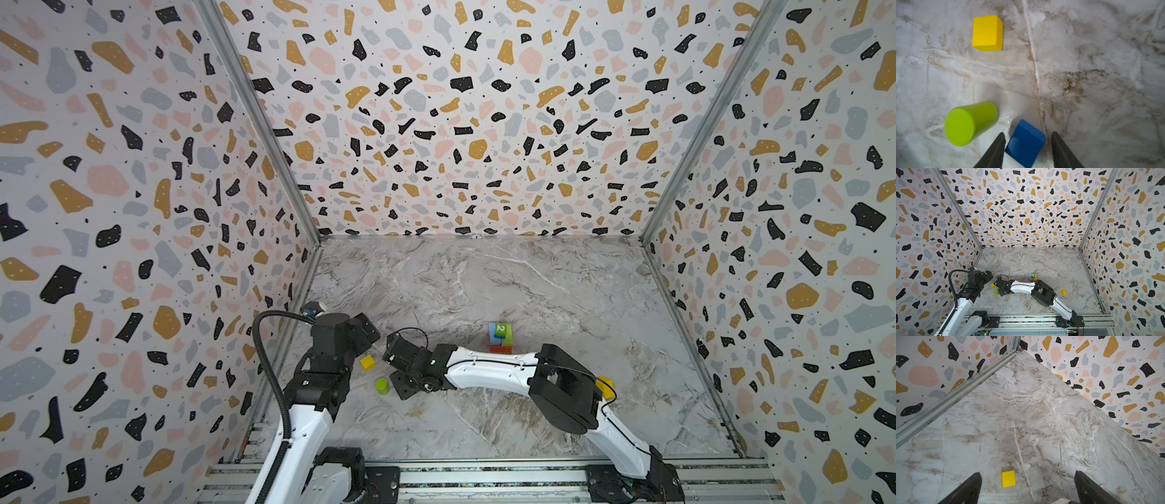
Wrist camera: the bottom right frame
Query: Looking at this photo, what's the depth of the yellow cube @ (1008,478)? Answer in mm. Roughly is fine. Digits only.
Result: 226
Query: Check: the yellow cube @ (1008,478) lies to the left of the end effector? True or false?
Result: true
